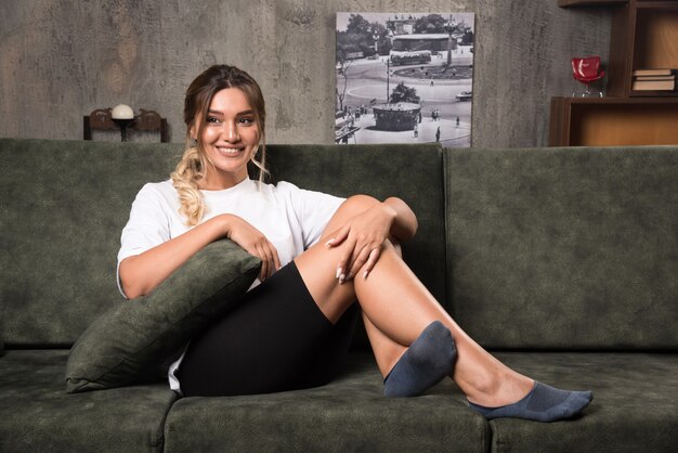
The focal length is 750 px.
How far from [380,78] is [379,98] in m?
0.11

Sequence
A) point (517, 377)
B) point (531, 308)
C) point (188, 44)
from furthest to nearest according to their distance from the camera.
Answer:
point (188, 44), point (531, 308), point (517, 377)

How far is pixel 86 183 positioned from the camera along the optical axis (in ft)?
6.57

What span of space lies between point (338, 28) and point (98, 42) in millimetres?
1400

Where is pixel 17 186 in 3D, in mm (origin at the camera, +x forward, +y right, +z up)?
(1992, -851, 105)

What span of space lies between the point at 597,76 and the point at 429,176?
2651 mm

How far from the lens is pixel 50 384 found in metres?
1.64

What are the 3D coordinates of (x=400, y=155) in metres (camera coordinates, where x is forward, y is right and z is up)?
(2.08, 0.17, 0.20)

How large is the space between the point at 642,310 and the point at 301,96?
2.86 m

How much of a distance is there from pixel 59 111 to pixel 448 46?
2.33 meters

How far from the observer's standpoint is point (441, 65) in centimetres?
446

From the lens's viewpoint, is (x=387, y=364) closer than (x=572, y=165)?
Yes

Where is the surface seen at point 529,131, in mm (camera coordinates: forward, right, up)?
(4531, 1145, 571)

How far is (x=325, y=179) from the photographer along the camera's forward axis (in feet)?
6.77

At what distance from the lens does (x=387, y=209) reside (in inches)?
69.1

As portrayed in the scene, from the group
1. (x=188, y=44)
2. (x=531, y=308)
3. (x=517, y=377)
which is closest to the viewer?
(x=517, y=377)

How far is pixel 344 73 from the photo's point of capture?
4453 mm

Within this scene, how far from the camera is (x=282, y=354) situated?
5.25ft

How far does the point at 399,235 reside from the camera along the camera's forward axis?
185cm

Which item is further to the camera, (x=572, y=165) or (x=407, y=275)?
(x=572, y=165)

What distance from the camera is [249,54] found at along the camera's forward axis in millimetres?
4434

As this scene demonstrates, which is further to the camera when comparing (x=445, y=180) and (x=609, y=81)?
(x=609, y=81)

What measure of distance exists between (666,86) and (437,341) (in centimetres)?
320
